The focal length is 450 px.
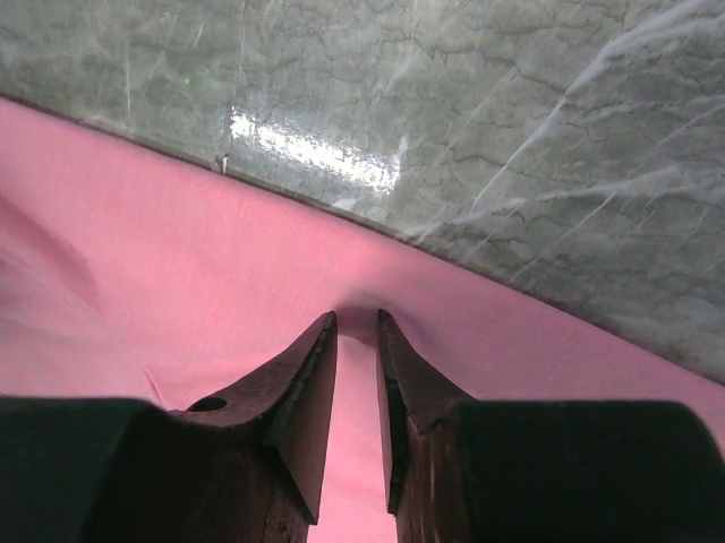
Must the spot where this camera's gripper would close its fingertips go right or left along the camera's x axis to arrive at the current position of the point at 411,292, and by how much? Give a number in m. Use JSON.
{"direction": "right", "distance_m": 0.018}

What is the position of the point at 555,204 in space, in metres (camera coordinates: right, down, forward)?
(0.049, -0.017, 0.118)

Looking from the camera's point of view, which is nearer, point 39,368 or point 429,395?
point 429,395

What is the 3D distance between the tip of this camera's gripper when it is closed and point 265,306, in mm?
33

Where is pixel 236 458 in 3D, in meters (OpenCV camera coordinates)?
(-0.017, 0.023, 0.055)

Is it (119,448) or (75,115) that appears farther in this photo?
(75,115)

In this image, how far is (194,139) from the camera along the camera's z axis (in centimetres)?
14.0

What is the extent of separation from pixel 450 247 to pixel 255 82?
0.242 ft

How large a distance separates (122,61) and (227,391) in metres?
0.11

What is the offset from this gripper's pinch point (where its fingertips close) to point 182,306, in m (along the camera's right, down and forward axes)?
(-0.066, -0.005, 0.018)

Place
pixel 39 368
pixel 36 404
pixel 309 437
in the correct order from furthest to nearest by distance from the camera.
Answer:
1. pixel 39 368
2. pixel 309 437
3. pixel 36 404

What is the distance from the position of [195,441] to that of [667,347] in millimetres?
132

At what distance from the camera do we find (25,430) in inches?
1.28

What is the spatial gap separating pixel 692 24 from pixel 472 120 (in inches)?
1.93

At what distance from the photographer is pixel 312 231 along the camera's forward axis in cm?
14.1

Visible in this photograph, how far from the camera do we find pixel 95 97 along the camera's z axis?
0.472 ft

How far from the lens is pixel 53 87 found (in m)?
0.15

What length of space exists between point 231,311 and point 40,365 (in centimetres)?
13.2

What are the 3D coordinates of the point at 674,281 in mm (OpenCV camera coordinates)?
(81, 3, 118)

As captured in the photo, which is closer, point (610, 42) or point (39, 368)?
point (610, 42)

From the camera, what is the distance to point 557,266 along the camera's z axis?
12.6cm

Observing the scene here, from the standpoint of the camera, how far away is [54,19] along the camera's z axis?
0.14 meters

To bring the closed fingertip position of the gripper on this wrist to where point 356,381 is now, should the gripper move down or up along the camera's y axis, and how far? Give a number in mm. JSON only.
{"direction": "down", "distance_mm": 23}

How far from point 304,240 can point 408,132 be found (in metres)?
0.05

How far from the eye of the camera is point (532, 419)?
0.03 metres

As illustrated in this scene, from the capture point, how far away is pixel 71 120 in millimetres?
151

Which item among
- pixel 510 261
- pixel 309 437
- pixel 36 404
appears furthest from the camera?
pixel 510 261
